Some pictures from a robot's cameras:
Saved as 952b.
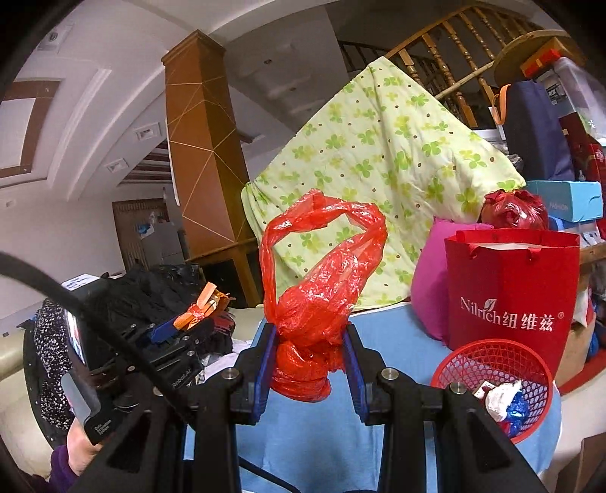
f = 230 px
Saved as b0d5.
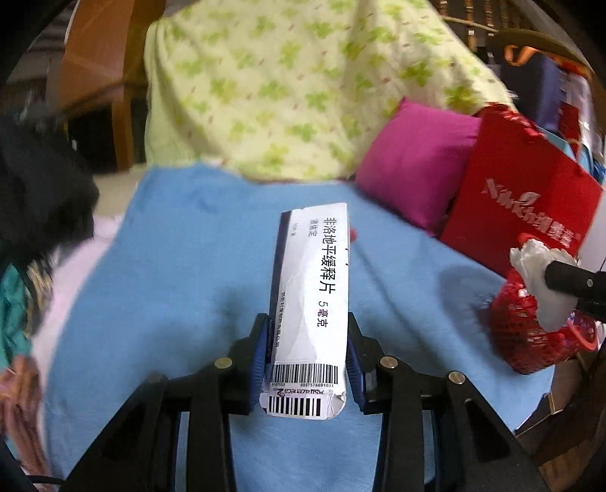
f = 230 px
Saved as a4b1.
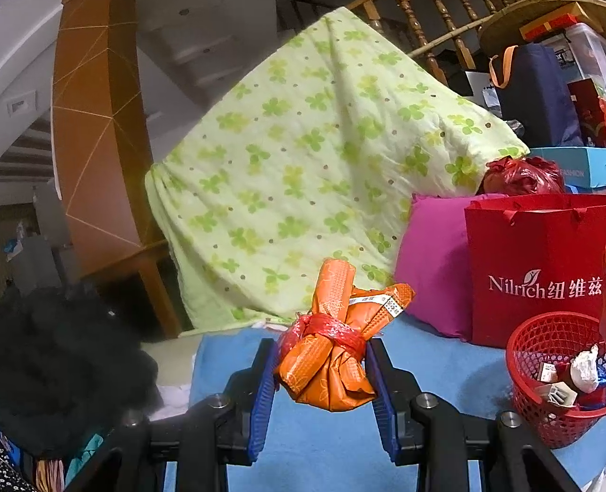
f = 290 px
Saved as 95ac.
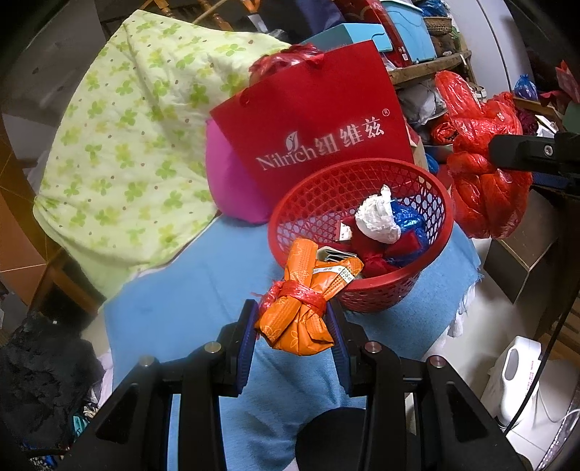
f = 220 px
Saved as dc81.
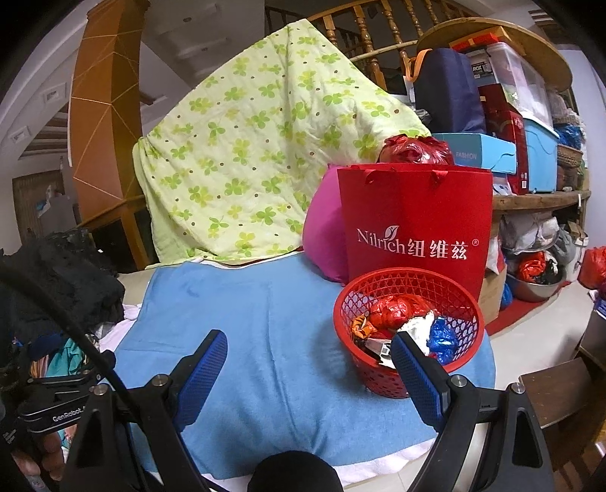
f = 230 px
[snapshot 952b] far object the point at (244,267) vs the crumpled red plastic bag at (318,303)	the point at (244,267)
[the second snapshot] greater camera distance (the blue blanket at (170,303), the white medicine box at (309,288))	the blue blanket
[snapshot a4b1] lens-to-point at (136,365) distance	70 cm
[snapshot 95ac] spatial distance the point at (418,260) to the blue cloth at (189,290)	58 cm
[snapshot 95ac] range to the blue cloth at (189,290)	58 cm
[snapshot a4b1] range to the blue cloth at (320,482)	35 cm
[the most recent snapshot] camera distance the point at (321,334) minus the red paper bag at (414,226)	10 cm
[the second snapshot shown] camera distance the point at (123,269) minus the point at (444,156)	-10 cm
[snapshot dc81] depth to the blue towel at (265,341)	50 cm
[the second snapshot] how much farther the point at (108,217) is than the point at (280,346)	38 cm
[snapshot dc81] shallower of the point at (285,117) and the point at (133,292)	the point at (133,292)
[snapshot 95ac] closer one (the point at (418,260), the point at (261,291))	the point at (418,260)
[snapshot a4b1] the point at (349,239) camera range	119 cm
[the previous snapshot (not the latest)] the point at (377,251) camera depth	26 cm
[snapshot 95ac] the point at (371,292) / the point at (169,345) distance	48 cm
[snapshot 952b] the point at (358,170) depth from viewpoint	118 cm
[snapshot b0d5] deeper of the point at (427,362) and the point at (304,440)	the point at (427,362)
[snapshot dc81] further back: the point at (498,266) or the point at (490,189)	the point at (498,266)
